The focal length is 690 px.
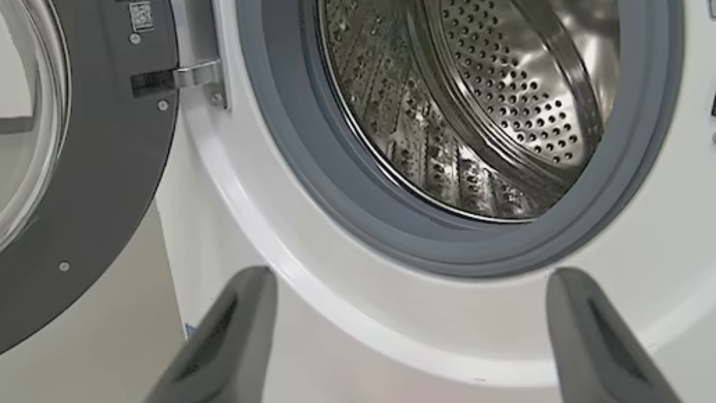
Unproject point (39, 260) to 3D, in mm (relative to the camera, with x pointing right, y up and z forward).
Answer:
(-254, -47, 550)

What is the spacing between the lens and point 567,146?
0.807 metres

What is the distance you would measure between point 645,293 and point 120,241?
41.9 cm

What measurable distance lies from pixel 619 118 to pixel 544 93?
444 mm

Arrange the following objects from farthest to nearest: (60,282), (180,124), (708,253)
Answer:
(180,124)
(60,282)
(708,253)

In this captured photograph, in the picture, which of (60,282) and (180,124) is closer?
(60,282)

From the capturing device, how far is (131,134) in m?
0.566

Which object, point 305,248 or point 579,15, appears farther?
point 579,15

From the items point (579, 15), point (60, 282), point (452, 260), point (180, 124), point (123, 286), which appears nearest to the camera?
point (452, 260)

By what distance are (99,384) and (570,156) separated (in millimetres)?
671

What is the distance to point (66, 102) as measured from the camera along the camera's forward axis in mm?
520

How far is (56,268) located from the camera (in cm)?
56.1

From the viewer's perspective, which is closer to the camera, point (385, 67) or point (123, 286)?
point (385, 67)

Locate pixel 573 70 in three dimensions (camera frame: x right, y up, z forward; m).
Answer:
(0.248, 0.152, 0.786)

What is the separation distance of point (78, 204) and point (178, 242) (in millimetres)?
163

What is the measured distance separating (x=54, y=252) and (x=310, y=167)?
21.6cm

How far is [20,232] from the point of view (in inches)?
20.87

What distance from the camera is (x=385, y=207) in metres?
0.572

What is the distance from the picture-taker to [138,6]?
1.773ft

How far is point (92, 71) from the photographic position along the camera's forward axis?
0.531 metres

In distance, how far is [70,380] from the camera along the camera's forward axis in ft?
2.993

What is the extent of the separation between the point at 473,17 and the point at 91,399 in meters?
0.683

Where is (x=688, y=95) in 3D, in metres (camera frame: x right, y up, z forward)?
(0.179, 0.058, 0.365)
